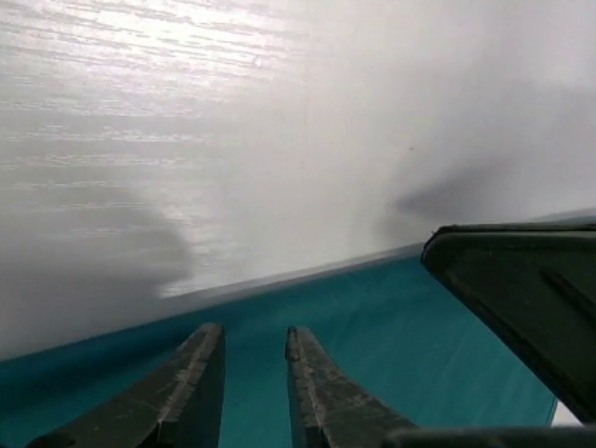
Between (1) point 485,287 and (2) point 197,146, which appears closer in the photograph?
(2) point 197,146

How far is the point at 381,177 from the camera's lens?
195 millimetres

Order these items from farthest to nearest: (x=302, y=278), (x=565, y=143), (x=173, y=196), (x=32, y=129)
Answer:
1. (x=565, y=143)
2. (x=302, y=278)
3. (x=173, y=196)
4. (x=32, y=129)

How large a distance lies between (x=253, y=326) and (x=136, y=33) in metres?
0.09

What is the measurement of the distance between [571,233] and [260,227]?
0.297 ft

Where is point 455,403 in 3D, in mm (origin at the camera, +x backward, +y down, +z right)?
(-284, 93, 81)

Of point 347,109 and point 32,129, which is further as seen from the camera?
point 347,109

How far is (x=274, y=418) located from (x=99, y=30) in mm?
141

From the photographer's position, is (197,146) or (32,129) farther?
(197,146)

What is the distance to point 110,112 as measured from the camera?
0.13 m

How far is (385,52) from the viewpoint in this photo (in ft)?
0.58

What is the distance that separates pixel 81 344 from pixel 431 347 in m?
0.16

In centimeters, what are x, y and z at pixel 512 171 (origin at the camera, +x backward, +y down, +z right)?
(-24.6, -2.2, 9.2)

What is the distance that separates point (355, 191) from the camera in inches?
7.42

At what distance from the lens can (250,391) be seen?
187 mm

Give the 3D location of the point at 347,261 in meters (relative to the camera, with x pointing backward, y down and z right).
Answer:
(-0.198, 0.014, 0.017)

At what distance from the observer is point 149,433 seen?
75 millimetres

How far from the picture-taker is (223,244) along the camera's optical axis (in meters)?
0.16

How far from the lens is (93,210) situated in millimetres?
133

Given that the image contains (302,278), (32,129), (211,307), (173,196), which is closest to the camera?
(32,129)

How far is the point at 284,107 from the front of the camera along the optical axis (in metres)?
0.16

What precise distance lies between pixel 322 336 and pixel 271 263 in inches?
1.64

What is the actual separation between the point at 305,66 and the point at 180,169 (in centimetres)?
4.6
